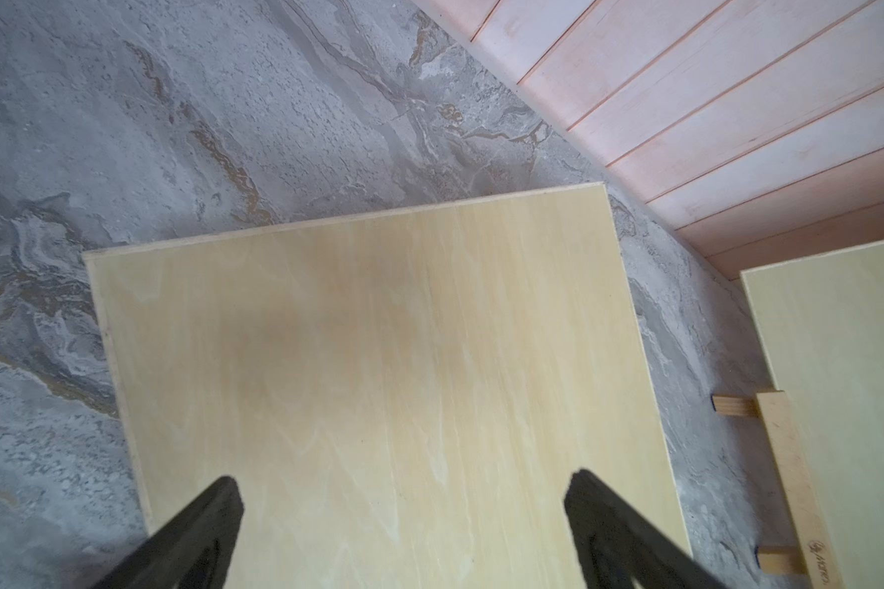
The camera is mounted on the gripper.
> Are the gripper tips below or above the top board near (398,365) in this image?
Below.
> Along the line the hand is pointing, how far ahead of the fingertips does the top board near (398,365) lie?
7.9 cm.
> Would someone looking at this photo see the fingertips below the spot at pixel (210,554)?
No.
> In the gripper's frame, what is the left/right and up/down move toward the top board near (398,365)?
Left by 0.4 cm, down by 2.2 cm.
